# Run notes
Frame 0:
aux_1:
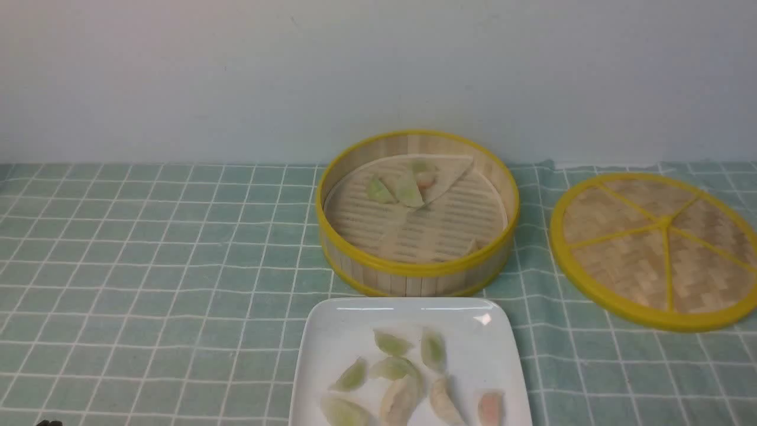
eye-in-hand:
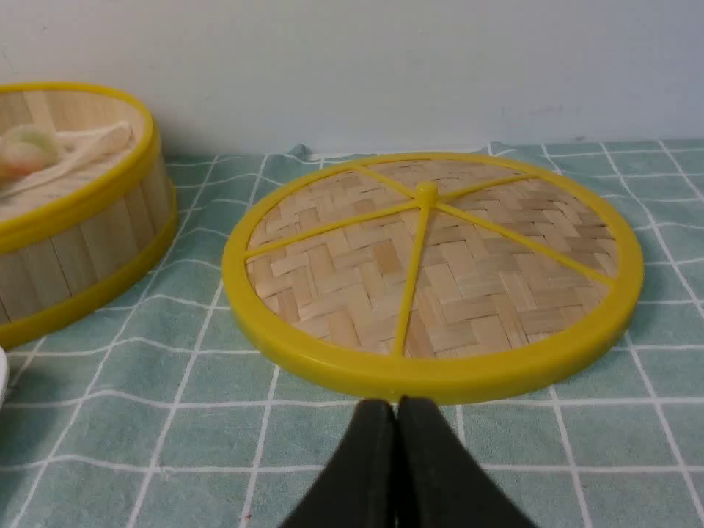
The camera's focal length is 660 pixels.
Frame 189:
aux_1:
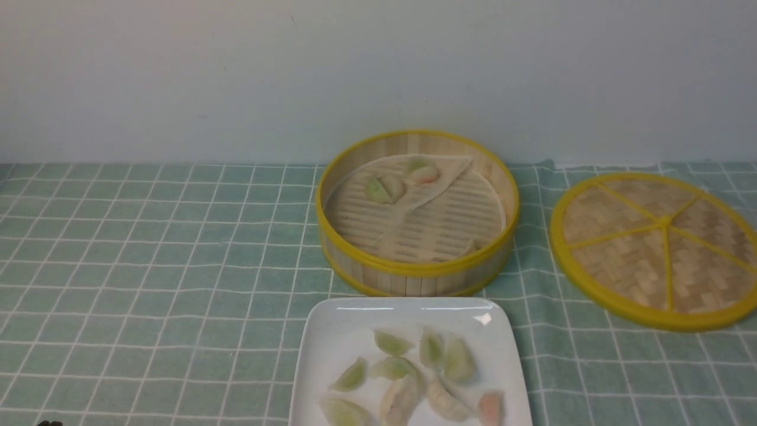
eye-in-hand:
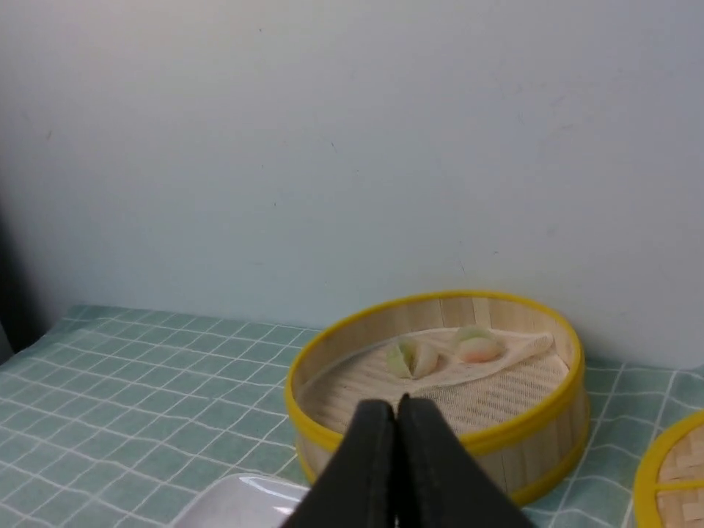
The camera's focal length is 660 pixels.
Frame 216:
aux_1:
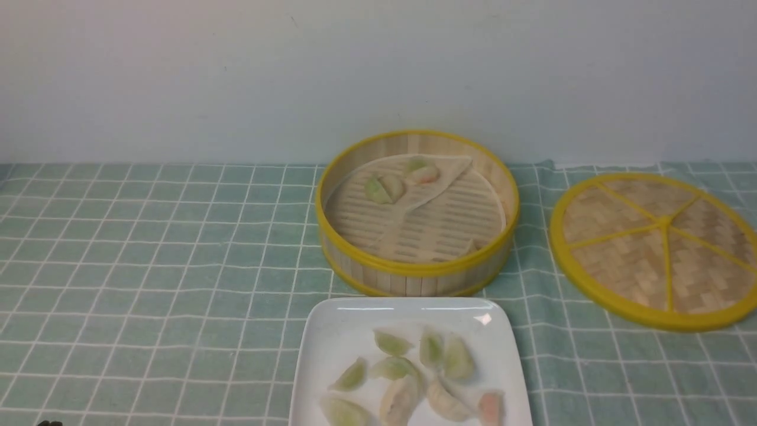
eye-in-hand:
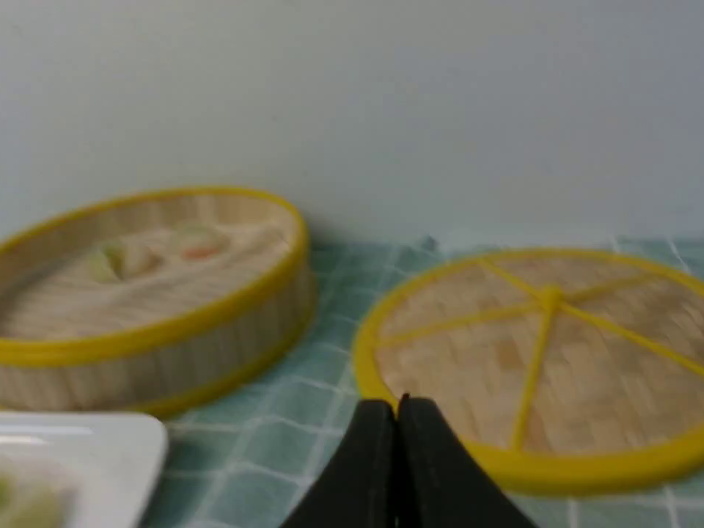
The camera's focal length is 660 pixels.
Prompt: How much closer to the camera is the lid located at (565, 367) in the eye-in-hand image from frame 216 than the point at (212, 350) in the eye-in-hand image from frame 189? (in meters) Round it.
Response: 0.45 metres

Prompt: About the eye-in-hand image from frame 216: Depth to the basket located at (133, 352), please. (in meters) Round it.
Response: 0.40 metres

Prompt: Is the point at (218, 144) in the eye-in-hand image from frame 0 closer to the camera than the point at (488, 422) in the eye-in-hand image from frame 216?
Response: no

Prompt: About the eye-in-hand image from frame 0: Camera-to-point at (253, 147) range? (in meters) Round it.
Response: 0.58 metres

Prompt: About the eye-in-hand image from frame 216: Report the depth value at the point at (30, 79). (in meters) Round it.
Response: 0.59 metres

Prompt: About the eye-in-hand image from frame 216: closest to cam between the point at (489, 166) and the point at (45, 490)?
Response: the point at (45, 490)

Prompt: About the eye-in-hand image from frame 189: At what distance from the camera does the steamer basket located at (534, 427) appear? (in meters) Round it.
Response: 0.49 metres

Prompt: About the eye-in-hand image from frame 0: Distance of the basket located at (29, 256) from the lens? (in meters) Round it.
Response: 0.36 metres

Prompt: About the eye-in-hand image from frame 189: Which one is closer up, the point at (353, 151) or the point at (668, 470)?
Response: the point at (668, 470)

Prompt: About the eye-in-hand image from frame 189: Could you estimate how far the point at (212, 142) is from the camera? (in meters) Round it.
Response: 0.77 metres

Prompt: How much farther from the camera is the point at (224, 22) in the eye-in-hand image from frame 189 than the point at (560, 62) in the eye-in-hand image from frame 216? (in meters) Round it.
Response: 0.17 metres

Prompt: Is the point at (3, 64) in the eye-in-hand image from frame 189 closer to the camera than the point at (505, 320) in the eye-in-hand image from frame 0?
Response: no

